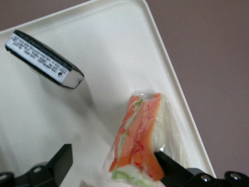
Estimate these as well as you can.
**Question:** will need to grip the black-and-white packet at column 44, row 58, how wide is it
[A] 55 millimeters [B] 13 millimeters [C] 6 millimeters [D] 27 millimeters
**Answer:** D

